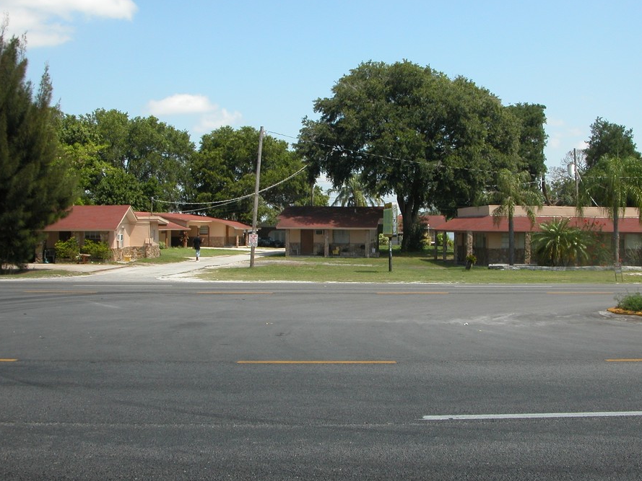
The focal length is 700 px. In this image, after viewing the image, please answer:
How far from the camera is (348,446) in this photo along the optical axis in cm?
670

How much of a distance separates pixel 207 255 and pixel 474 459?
57484 mm

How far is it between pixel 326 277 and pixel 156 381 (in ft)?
84.8

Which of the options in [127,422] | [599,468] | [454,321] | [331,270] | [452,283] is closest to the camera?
[599,468]

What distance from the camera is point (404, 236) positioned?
64.5m

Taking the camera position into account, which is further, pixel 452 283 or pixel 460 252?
pixel 460 252

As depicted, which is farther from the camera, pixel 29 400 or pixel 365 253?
pixel 365 253

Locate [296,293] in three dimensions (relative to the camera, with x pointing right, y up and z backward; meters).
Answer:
(-0.83, -1.79, -23.96)

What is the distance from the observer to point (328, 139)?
57027 mm

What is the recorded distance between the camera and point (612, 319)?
17.1 metres

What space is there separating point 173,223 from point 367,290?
50.1 metres

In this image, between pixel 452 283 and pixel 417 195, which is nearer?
pixel 452 283

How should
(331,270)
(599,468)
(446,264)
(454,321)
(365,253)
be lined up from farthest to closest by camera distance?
1. (365,253)
2. (446,264)
3. (331,270)
4. (454,321)
5. (599,468)

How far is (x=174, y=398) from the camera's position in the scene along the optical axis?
8.54 meters

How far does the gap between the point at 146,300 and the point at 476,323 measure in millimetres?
9865

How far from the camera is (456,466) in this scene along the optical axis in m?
6.20

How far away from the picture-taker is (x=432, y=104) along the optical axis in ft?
180

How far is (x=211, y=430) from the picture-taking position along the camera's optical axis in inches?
284

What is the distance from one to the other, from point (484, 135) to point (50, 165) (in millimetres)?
33401

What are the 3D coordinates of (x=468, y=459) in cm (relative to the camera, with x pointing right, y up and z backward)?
(133, -198, -637)

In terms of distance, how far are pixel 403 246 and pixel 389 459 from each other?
2284 inches

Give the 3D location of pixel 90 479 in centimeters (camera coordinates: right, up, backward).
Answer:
(-190, -197, -591)

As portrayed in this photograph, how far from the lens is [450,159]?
54451mm
